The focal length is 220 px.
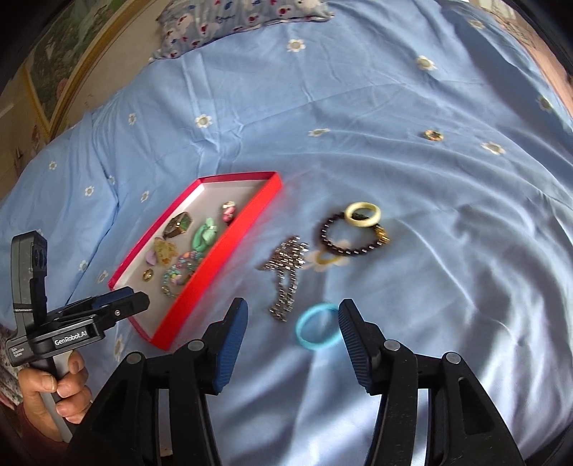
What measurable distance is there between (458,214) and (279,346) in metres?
0.208

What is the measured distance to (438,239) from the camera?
166mm

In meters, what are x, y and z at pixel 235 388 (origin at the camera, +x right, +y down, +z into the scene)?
(-0.042, 0.107, 0.138)

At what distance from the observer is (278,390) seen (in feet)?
0.415

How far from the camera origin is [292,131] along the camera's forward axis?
17.45 inches

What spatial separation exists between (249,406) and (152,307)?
20.2 centimetres

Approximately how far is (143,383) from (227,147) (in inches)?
22.27

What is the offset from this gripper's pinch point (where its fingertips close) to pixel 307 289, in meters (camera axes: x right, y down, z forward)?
(0.013, 0.001, 0.060)

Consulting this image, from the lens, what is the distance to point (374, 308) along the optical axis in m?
0.150

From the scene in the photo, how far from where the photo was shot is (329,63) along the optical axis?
1.284 ft

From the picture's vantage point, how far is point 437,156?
0.737 feet

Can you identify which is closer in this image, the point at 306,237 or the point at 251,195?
the point at 306,237

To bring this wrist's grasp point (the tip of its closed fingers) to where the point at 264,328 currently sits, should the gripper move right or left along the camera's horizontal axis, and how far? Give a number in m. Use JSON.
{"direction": "left", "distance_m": 0.023}

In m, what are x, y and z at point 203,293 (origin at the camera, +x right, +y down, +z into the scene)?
(-0.099, 0.053, 0.230)

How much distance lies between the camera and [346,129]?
373mm

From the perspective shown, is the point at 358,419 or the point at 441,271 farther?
the point at 441,271

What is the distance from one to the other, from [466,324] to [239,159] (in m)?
0.475

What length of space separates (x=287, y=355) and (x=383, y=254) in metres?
0.116

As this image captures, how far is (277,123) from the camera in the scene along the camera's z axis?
1.534 feet

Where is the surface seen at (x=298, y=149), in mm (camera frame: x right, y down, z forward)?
(14, -177, 376)

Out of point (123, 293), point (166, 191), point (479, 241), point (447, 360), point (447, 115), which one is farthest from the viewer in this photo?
point (166, 191)

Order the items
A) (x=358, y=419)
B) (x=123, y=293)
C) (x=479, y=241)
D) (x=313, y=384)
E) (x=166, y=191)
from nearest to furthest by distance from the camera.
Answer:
(x=358, y=419) → (x=313, y=384) → (x=479, y=241) → (x=123, y=293) → (x=166, y=191)

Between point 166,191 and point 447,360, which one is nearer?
point 447,360

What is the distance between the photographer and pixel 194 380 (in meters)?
0.056

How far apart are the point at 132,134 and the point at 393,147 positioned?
31.21 inches

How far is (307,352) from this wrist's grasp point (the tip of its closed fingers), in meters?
0.040

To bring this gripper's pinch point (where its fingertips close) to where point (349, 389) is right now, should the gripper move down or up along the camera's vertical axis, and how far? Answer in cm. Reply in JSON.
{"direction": "down", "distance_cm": 5.1}
